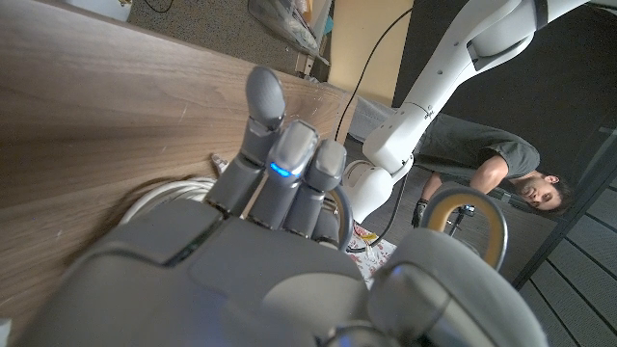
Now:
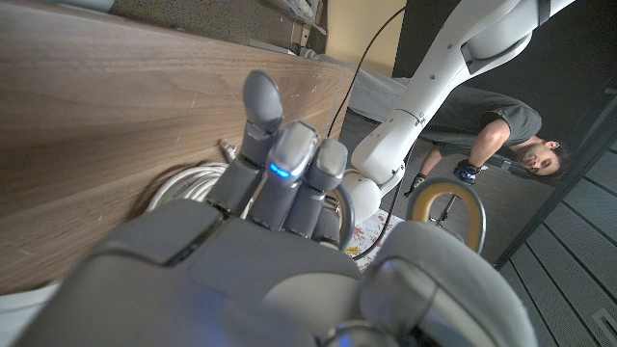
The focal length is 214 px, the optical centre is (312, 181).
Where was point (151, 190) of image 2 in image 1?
[126, 204]
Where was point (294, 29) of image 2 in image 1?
[299, 59]
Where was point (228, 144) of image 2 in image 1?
[220, 159]
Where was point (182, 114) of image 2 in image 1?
[170, 123]
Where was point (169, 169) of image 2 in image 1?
[149, 181]
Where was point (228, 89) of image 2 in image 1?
[224, 102]
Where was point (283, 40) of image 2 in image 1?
[288, 68]
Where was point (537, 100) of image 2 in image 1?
[533, 135]
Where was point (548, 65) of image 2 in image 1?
[541, 102]
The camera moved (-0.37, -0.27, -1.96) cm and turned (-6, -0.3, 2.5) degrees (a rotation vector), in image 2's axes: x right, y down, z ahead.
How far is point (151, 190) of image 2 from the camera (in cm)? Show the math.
Match in image 1: (126, 204)
Lens distortion: small
Corrected for the turn = (126, 204) rotated by (6, 0.3, -2.5) degrees = (130, 189)
Disparity in x = 130 - 151 = -21 px
Pixels from centre = 130 - 312 = -182 px
Depth = (focal length * move right - pixels from centre * move ahead) / disparity = (214 * (-0.37) - (-182) * (-1.96)) / (-21) = (-79.18 - 356.72) / (-21) = -435.9 / (-21) = 20.8 cm
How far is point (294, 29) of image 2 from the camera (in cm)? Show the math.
Match in image 1: (299, 59)
Lens distortion: small, but non-square pixels can throw off triangulation
Depth by eye ≈ 180.5 cm
